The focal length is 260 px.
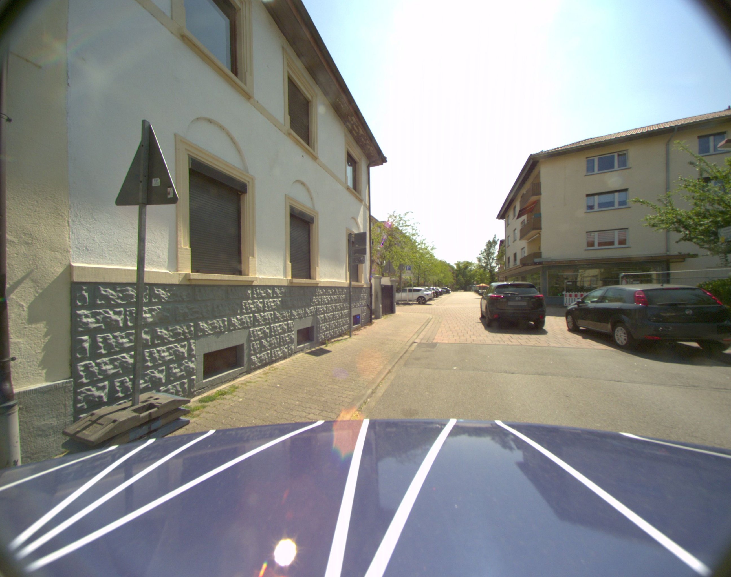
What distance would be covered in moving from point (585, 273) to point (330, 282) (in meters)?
25.2

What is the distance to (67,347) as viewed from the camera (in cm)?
224

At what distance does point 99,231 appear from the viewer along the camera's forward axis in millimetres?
2483

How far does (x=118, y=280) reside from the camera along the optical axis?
2.61 meters

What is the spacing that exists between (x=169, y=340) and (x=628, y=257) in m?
26.3

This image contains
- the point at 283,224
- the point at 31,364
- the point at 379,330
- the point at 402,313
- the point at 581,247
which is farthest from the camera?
the point at 581,247

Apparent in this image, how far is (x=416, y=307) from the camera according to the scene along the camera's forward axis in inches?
855

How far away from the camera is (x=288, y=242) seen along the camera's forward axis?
17.8 ft

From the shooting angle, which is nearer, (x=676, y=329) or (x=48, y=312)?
(x=48, y=312)

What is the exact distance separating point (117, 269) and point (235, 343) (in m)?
1.74

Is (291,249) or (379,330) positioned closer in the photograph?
(291,249)

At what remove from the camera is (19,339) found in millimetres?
2023

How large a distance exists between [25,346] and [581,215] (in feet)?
87.2

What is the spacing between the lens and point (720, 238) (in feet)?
21.7

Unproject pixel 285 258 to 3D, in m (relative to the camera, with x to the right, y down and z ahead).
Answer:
(-1.63, -0.66, 5.16)

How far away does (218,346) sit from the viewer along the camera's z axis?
364 cm

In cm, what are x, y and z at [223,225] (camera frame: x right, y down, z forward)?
(-221, -101, 396)

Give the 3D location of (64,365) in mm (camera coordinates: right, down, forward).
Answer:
(-2626, 643, 2229)

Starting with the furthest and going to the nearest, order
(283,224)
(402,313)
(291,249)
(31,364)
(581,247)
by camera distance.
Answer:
(581,247), (402,313), (291,249), (283,224), (31,364)

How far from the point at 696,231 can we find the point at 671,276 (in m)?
15.2

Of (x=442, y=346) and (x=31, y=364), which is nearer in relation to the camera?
(x=31, y=364)

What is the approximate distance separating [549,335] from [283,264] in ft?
28.2

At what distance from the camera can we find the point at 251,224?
14.1ft
